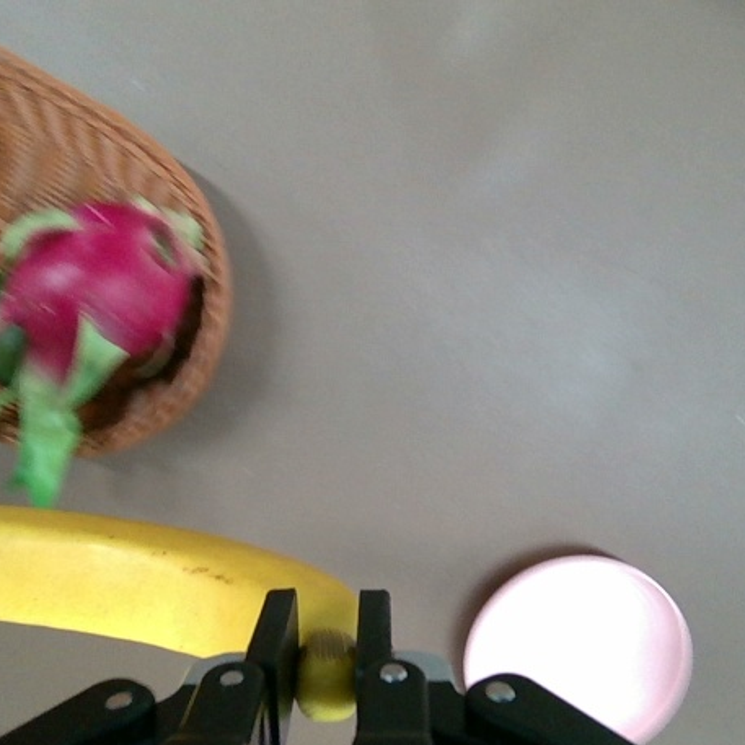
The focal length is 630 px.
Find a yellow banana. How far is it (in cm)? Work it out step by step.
Location: (171, 587)
Opposite edges: (90, 632), (109, 517)
Apparent size = sqrt((109 - 90)**2 + (632 - 517)**2) = 117 px
True size ~ 3.5 cm
Depth = focal length * true size / apparent size = 630 * 3.5 / 117 = 18.8 cm
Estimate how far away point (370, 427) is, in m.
0.53
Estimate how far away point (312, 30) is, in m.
0.47
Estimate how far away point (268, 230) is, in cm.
49.6
